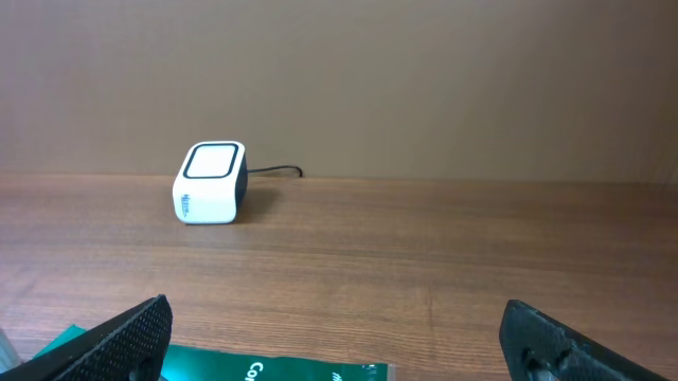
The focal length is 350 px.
Is the fingertip distance to the green glove package at (x=192, y=364) shorter than 3.9 inches? Nope
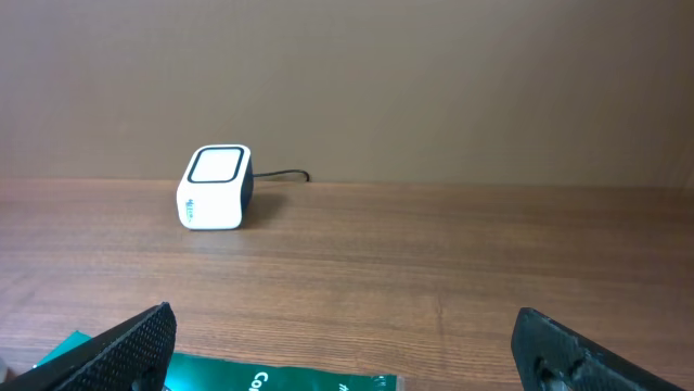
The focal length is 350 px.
Is the fingertip distance to the green glove package at (x=201, y=374) shorter than 4 inches? Nope
